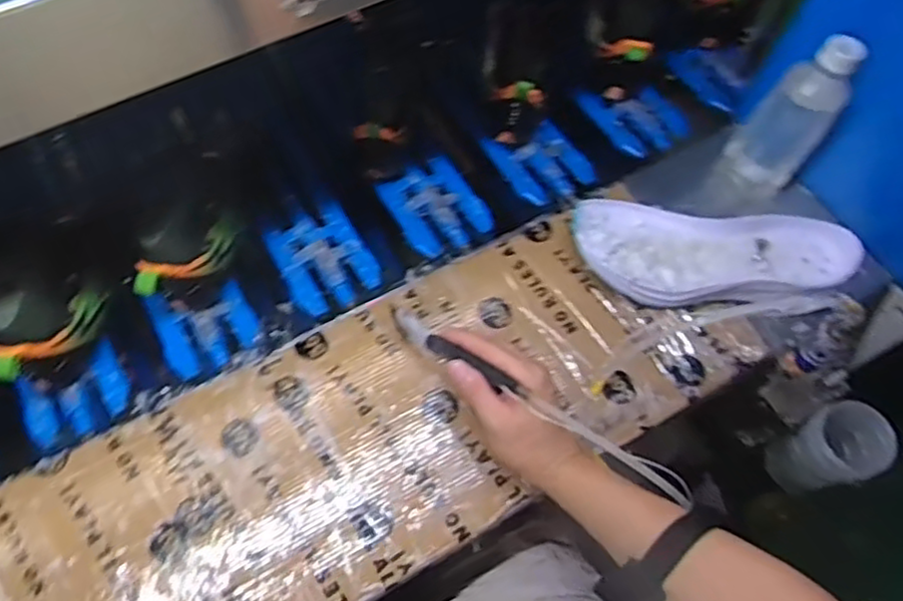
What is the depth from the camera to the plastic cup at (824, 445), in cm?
74.0
